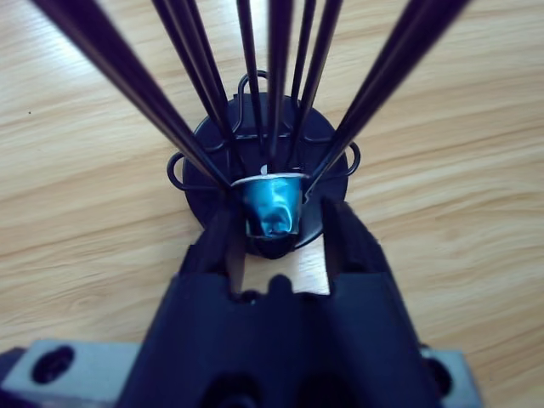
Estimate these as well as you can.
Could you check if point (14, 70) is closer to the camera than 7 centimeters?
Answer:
no
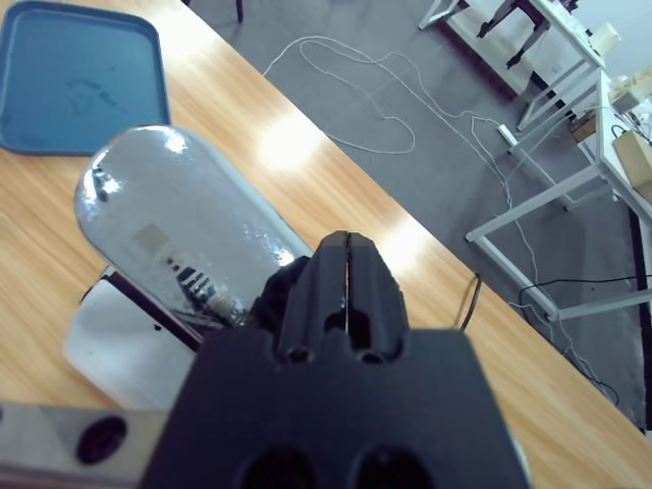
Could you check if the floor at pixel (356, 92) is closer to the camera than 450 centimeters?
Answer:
yes
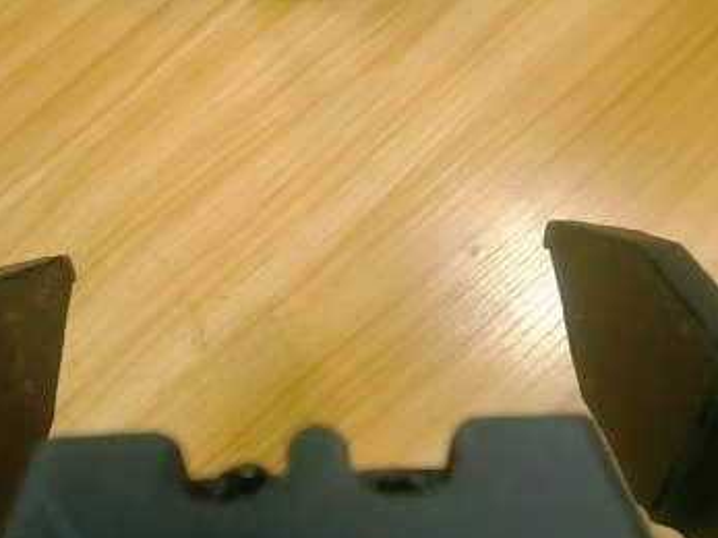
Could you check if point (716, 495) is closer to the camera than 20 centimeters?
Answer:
yes
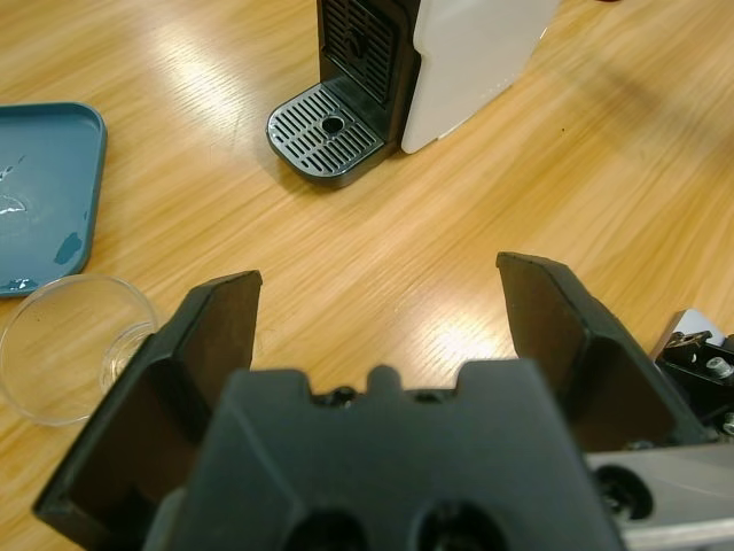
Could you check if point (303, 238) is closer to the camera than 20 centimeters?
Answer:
no
